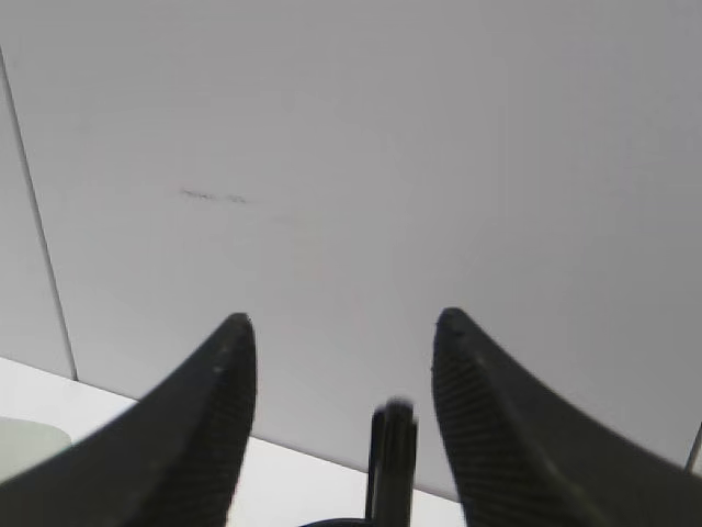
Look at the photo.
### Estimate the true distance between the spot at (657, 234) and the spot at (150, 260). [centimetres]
30.8 centimetres

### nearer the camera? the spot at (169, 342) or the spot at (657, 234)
the spot at (657, 234)

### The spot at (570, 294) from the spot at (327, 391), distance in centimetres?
16.9 centimetres

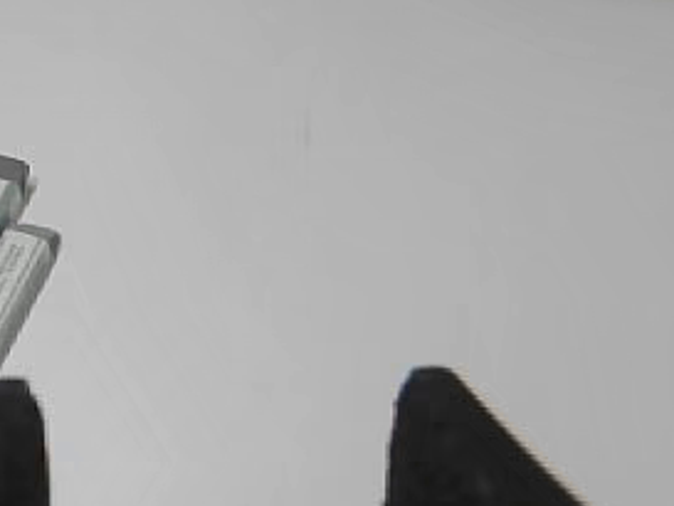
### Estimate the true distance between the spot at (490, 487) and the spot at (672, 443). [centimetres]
28.2 centimetres

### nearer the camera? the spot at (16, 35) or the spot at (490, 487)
the spot at (490, 487)

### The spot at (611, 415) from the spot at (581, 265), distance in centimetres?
5.4 centimetres

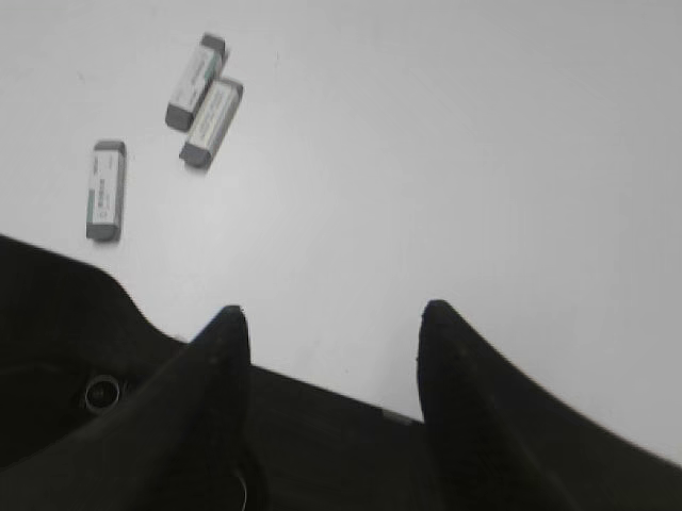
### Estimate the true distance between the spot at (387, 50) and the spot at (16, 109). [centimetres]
22.9 centimetres

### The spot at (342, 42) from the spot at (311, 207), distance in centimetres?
11.3 centimetres

